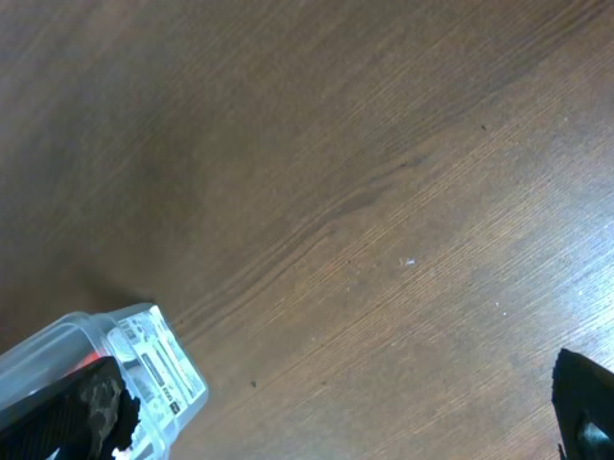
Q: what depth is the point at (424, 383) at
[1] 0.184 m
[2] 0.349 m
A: [2] 0.349 m
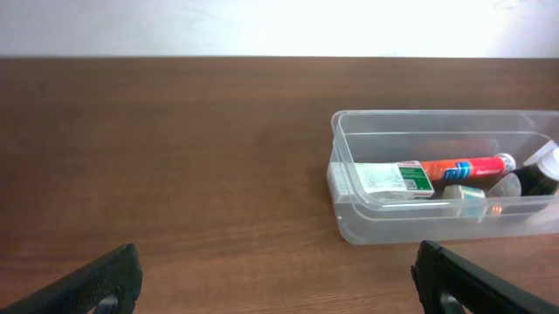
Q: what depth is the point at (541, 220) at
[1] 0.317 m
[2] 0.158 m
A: [1] 0.317 m
